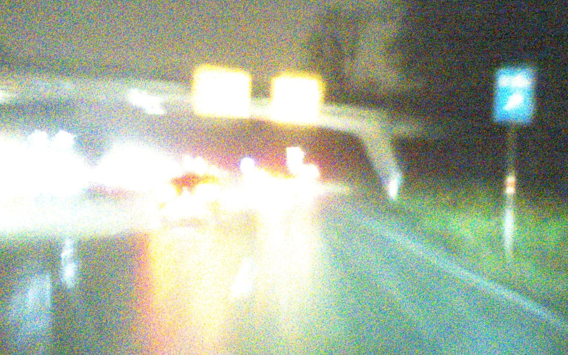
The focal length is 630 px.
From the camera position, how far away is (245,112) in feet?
148

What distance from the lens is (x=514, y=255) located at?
11.1 meters

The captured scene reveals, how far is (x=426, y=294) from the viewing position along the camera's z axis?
8.13 metres

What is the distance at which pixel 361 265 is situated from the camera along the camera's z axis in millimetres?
10536

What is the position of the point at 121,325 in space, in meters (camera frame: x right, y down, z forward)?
(-1.64, 1.42, 6.52)

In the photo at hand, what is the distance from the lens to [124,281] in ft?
29.1

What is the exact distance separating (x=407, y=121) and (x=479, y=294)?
4533cm

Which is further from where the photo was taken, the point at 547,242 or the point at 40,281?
the point at 547,242

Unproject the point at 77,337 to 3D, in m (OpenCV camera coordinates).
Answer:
(-1.90, 1.41, 6.01)

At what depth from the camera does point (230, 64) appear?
4440 cm

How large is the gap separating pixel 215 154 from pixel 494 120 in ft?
113

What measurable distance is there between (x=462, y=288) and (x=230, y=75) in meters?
37.7

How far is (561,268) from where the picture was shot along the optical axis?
9.76 meters

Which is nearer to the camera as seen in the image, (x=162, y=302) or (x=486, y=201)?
(x=162, y=302)

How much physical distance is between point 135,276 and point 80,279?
37.4 inches

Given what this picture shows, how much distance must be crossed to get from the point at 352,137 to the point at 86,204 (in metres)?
22.5

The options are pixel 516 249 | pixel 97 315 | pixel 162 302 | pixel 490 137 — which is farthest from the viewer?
pixel 516 249

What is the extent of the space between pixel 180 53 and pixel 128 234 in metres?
29.3

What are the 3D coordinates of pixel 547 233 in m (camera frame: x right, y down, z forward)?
(6.19, 1.26, 14.57)

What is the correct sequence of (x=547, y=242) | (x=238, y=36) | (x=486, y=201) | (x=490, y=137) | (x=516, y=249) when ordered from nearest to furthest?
(x=490, y=137) < (x=516, y=249) < (x=547, y=242) < (x=486, y=201) < (x=238, y=36)

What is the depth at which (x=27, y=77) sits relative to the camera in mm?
40280

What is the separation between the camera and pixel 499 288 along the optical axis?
844 centimetres
